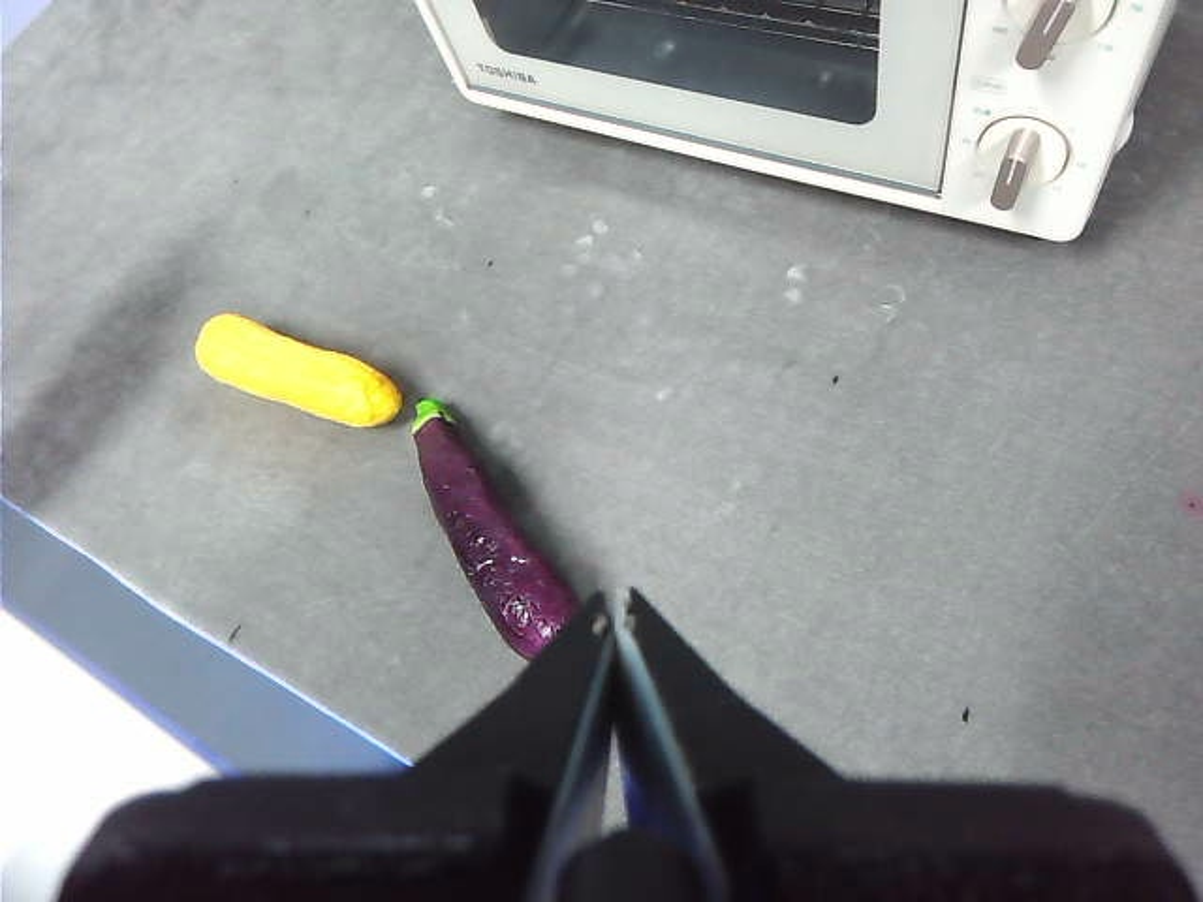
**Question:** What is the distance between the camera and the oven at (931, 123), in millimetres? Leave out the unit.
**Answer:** 375

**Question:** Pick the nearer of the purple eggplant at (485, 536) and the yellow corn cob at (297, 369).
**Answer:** purple eggplant

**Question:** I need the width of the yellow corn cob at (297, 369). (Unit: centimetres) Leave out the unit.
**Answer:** 3.5

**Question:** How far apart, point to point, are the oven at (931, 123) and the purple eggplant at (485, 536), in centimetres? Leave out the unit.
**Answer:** 27.0

